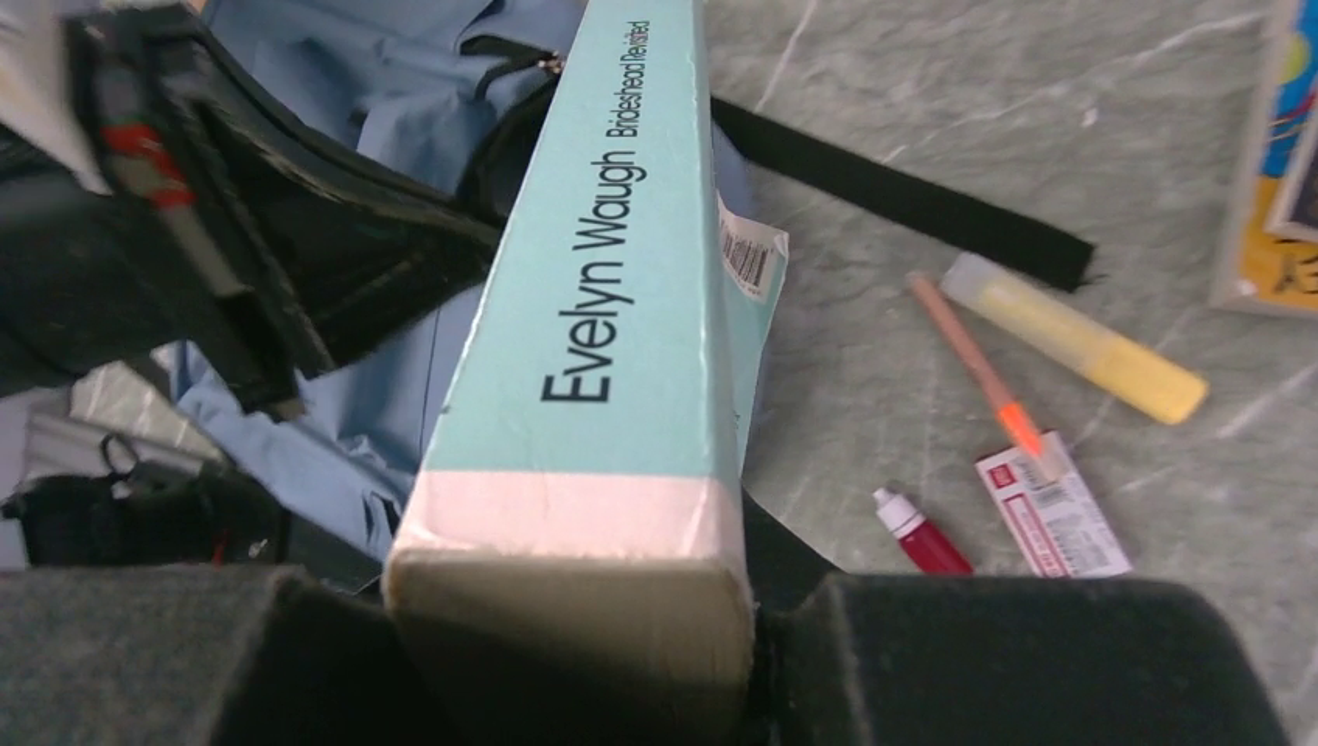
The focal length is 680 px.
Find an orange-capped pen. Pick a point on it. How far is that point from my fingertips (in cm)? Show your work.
Where the fingertips would meet: pixel (645, 455), depth ≈ 14.9 cm
Orange-capped pen: pixel (1014, 420), depth ≈ 31.0 cm
Ahead = object depth - fingertip depth = 31.0 - 14.9 = 16.1 cm
Right of the fingertips ≈ 16.4 cm
Down from the fingertips ≈ 0.5 cm
Straight-line distance = √(ahead² + right² + down²) = √(16.1² + 16.4² + 0.5²) = 23.0 cm
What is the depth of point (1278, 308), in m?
0.275
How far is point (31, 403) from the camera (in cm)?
69.3
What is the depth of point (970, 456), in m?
0.336
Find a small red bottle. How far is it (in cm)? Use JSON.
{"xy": [922, 540], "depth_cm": 33.0}
